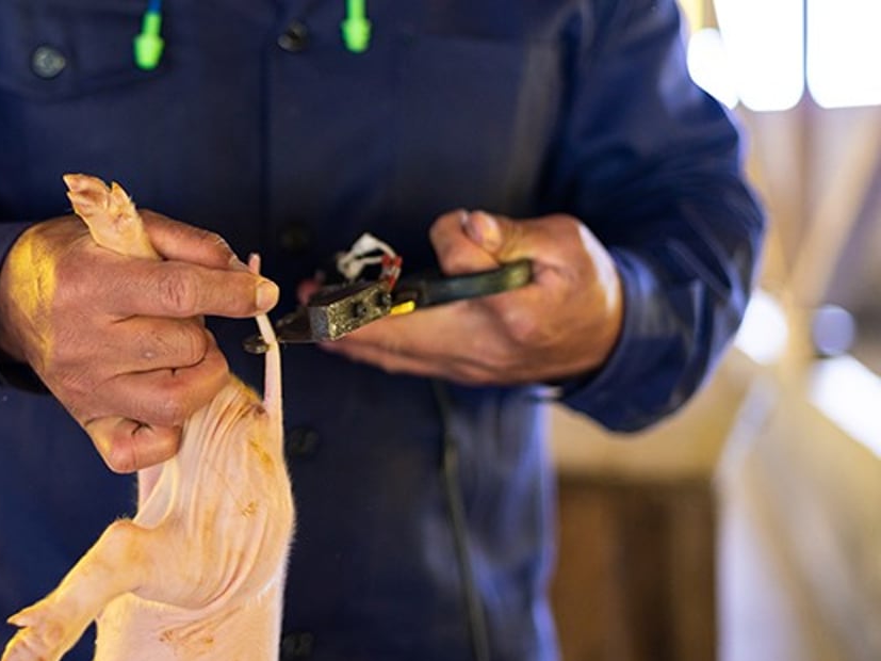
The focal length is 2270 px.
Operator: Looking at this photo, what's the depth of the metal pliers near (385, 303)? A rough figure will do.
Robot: approx. 105 cm
